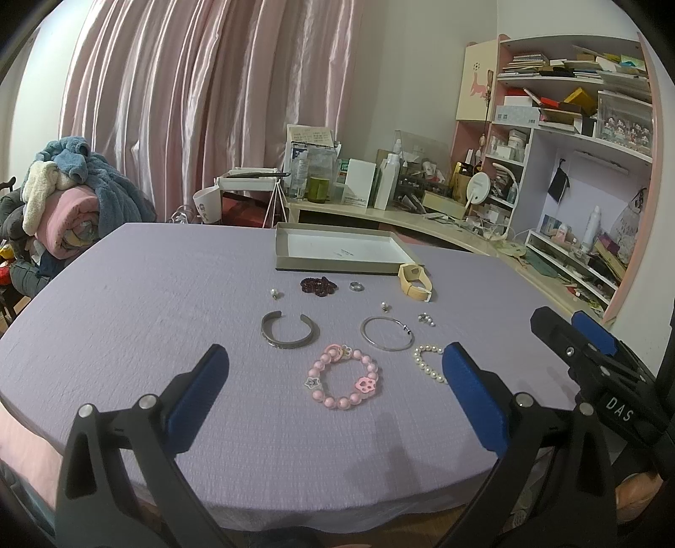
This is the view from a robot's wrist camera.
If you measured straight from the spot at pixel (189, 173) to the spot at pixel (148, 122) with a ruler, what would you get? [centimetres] About 37.3 cm, straight-line.
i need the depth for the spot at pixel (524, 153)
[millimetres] It's 867 mm away.
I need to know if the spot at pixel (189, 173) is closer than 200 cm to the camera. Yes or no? Yes
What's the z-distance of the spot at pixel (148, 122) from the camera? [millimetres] 823 mm from the camera.
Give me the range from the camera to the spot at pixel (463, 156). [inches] Looks like 51.5 in.
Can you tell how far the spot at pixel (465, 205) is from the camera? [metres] Looks like 1.201 m.
